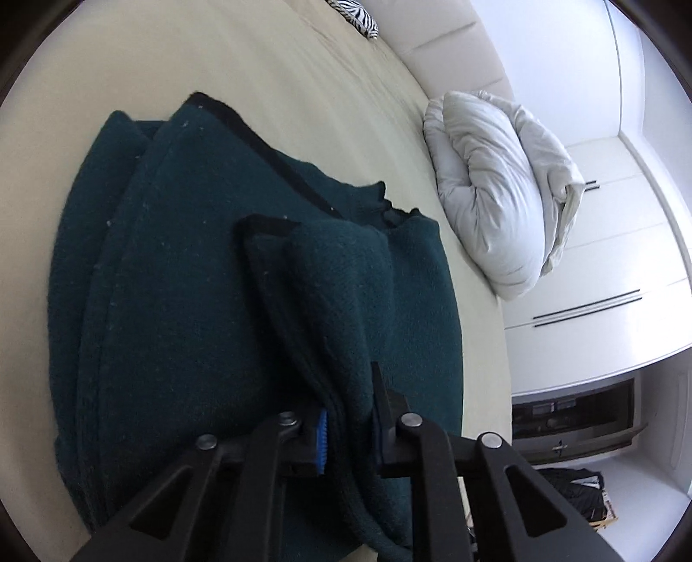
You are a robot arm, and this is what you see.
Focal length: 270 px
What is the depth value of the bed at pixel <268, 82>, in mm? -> Roughly 167 millimeters.
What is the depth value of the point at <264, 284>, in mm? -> Roughly 106 millimeters.
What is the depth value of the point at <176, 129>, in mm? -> Roughly 83 millimeters.
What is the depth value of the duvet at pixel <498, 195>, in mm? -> Roughly 474 millimeters.
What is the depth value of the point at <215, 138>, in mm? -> Roughly 102 millimeters.
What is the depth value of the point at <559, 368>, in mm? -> Roughly 1391 millimeters.
